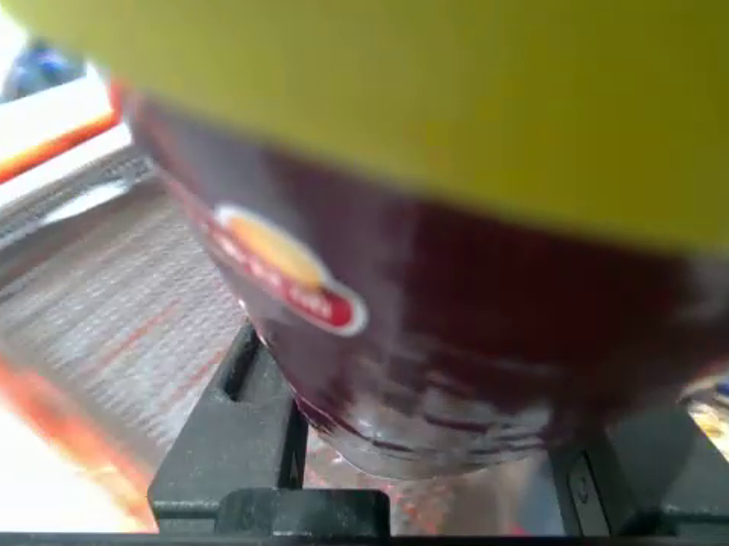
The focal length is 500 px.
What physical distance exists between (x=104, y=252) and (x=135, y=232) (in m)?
0.04

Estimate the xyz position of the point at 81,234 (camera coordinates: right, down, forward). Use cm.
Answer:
(-33.6, -4.6, 60.9)

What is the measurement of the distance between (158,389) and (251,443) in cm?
44.8

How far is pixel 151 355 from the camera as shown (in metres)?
0.51

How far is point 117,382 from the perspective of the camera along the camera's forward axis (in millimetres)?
487

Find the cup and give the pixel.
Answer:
(470, 304)

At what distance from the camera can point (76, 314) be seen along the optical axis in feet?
1.77

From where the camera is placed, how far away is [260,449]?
0.08 metres

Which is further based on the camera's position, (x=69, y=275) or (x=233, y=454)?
(x=69, y=275)

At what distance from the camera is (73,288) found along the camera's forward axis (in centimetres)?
56.2

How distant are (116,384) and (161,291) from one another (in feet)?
0.37

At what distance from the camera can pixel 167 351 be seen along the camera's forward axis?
510 millimetres

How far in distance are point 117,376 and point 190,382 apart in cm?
7.4

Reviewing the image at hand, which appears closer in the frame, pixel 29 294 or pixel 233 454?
pixel 233 454

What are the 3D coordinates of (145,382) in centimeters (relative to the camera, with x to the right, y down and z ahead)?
(-20.9, 10.6, 48.6)

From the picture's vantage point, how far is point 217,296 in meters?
0.55

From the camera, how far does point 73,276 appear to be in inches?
22.48
